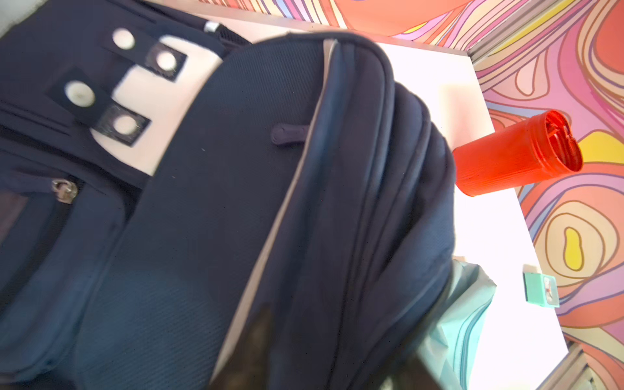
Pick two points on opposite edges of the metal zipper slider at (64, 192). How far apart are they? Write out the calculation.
Actual span ≈ 1.5 cm
Opposite edges: (64, 179), (64, 203)
Apparent span = 203 - 179 = 24 px
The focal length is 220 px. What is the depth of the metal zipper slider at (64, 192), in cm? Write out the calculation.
Depth = focal length × actual span / apparent span = 220 × 1.5 / 24 = 13.8 cm
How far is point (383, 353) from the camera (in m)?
0.070
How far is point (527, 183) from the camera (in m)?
0.379
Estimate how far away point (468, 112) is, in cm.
53.2
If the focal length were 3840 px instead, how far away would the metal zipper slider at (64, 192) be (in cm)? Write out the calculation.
Depth = focal length × actual span / apparent span = 3840 × 1.5 / 24 = 240.0 cm
